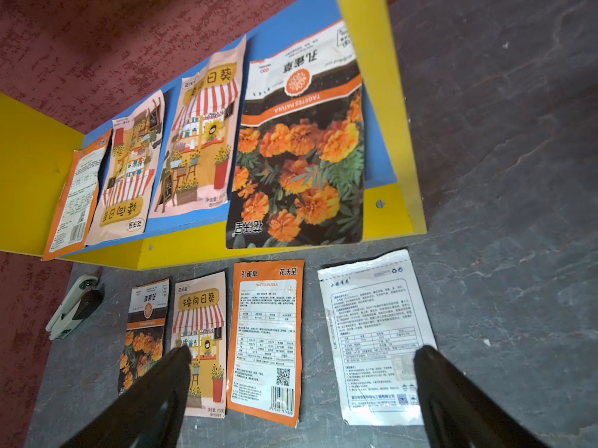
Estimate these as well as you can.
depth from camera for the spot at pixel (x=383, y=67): The spot at pixel (x=383, y=67) has a depth from the camera of 8.7 cm.
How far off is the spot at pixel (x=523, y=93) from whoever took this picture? The spot at pixel (x=523, y=93) lies at roughly 25.8 cm from the camera.
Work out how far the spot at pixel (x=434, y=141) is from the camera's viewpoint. The picture puts the spot at pixel (x=434, y=141) at a depth of 28.7 cm.
